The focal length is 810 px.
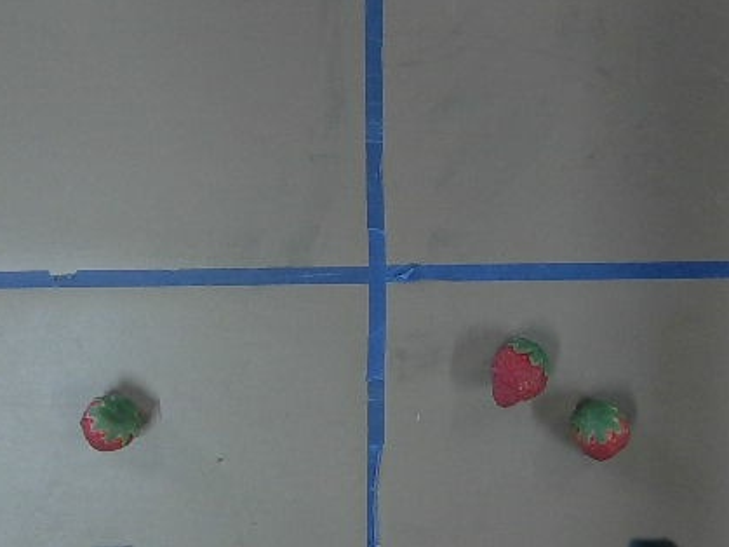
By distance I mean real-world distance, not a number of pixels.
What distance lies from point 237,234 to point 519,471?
0.217 metres

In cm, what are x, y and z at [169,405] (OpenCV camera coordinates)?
(-11.4, 7.7, 46.7)

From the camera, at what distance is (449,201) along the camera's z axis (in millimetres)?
466

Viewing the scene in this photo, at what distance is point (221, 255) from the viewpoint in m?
0.460

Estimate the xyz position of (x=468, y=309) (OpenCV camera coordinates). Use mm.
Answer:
(60, 21, 473)

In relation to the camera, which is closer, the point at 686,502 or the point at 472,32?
the point at 472,32

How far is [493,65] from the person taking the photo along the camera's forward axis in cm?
45.9

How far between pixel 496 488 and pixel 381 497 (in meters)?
0.068

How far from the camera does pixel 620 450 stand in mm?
459

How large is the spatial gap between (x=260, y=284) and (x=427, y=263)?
0.097 m

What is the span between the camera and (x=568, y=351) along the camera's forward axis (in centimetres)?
47.9

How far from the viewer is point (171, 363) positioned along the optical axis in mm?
464

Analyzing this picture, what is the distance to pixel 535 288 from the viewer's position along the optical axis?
18.67 inches

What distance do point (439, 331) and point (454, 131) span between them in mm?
115

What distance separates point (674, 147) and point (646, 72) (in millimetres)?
45

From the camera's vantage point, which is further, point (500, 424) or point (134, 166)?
point (500, 424)

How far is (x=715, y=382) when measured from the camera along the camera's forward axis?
1.594ft

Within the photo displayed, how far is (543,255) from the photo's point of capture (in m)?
0.472

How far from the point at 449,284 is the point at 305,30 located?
0.165 metres

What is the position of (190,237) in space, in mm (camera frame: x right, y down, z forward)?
(-100, -20, 458)
